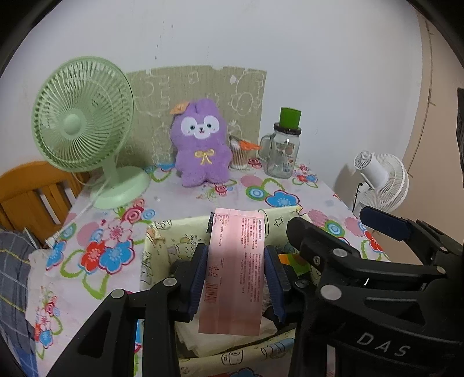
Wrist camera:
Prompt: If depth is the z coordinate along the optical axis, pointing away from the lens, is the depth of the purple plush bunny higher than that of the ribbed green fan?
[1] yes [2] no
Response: [1] yes

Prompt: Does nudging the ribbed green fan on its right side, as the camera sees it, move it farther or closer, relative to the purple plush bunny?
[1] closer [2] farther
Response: [2] farther

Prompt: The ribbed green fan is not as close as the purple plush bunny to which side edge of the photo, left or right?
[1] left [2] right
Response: [2] right

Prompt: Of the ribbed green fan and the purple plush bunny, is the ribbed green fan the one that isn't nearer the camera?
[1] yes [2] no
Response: [2] no

